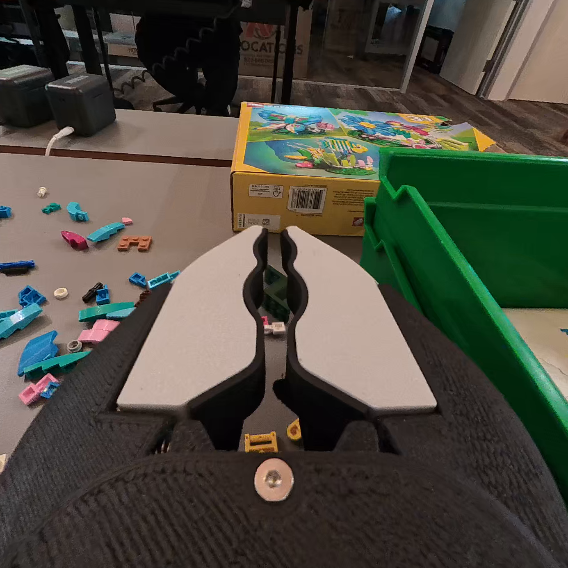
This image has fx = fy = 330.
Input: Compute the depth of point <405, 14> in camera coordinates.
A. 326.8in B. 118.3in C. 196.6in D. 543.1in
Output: B
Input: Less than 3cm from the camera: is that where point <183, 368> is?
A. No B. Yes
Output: A
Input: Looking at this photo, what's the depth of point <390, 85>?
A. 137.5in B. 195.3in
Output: A
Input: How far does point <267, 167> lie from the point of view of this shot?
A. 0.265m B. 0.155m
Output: A
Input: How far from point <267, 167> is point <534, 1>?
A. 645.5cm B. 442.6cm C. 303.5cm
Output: B
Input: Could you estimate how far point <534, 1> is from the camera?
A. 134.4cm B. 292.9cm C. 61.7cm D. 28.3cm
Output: B
